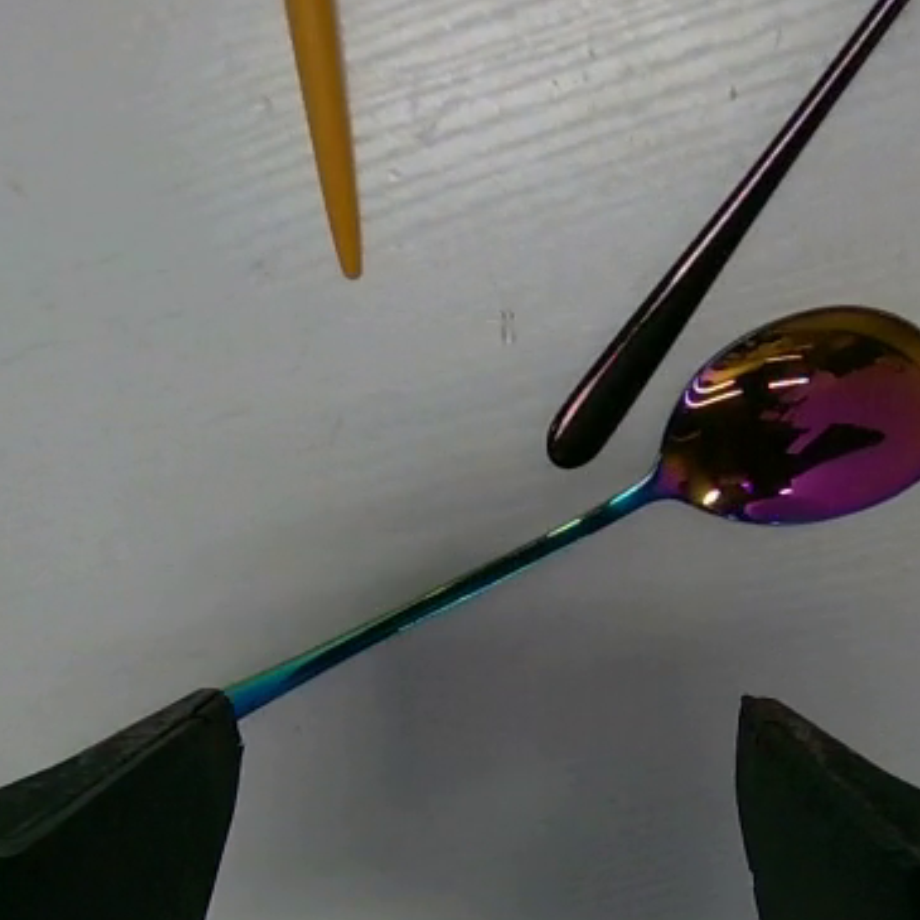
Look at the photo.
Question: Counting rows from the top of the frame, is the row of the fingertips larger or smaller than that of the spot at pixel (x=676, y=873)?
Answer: The row number is smaller for the fingertips.

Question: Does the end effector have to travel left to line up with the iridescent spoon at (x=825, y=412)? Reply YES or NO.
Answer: NO

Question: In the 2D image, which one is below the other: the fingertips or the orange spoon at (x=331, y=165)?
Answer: The fingertips appear below the orange spoon at (x=331, y=165) in the 2D image.

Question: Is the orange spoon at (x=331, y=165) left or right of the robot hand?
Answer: With the gripper as reference, the orange spoon at (x=331, y=165) sits to the left.

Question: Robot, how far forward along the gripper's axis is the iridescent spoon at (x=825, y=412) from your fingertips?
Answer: The approach depth from the fingertips to the iridescent spoon at (x=825, y=412) is about 5.7 centimeters.

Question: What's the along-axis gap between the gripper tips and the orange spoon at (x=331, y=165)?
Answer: Moving straight along its axis, the tool tip reaches the level of the orange spoon at (x=331, y=165) after 10.2 centimeters.

